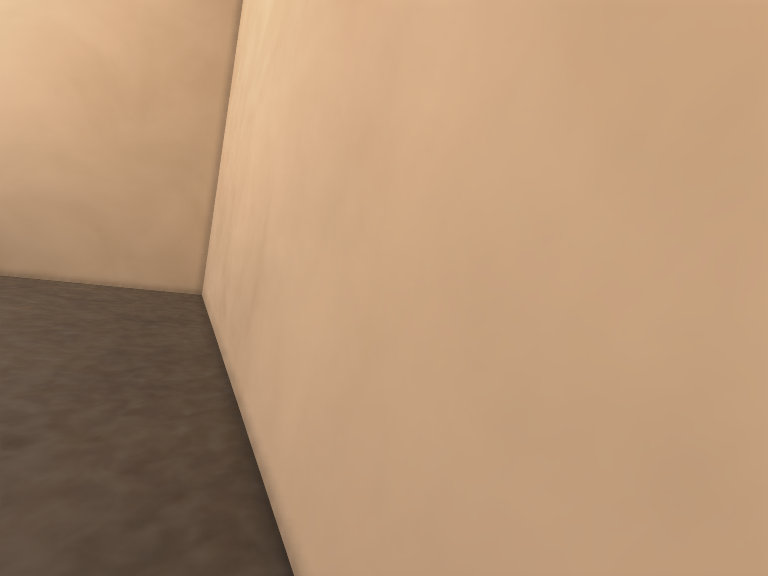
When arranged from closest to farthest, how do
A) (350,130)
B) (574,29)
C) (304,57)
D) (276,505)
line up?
(574,29)
(350,130)
(276,505)
(304,57)

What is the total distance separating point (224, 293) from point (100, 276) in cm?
101.0

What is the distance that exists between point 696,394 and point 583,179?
91mm

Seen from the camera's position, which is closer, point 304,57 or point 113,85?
point 304,57

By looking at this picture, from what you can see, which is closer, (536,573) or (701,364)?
(701,364)

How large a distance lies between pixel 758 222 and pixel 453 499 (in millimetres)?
180

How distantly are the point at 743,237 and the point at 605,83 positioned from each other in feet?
0.276

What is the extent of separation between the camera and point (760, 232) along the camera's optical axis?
0.364 ft

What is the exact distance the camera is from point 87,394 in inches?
28.01

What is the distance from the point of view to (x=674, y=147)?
13.3cm

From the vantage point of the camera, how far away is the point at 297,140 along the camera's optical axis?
60.0 centimetres

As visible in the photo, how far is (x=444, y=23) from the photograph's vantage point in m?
0.270

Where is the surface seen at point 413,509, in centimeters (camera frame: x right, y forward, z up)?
(1.8, 23.7, -13.8)

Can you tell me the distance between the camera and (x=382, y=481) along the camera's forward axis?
0.890 feet

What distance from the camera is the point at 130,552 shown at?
39.4 centimetres

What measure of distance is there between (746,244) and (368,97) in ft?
1.103

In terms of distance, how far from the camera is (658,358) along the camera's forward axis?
5.11 inches

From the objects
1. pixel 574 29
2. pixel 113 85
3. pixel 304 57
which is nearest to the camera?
pixel 574 29

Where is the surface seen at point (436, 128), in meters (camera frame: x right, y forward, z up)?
(0.036, 0.264, 0.110)

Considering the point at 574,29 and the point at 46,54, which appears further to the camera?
the point at 46,54

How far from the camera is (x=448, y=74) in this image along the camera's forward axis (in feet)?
0.848

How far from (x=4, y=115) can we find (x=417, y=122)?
207.2 cm

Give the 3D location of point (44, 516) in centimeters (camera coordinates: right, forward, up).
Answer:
(-37.4, 42.0, -25.2)
